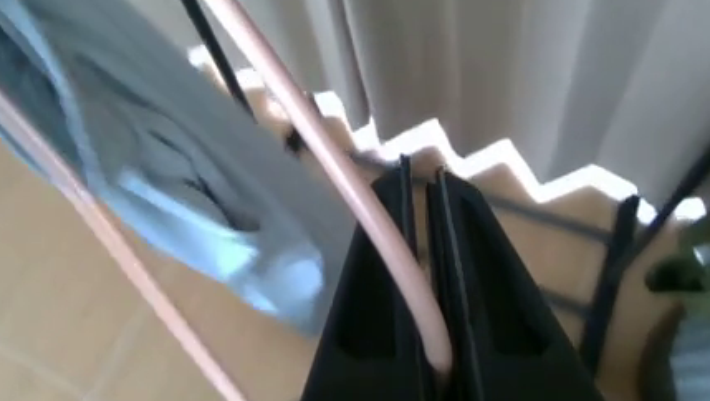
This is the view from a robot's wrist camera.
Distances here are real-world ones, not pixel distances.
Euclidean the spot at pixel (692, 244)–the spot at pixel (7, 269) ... 1353 millimetres
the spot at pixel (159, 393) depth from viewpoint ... 1071 millimetres
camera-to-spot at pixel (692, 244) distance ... 599 millimetres
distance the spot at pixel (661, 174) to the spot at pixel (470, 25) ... 480 millimetres
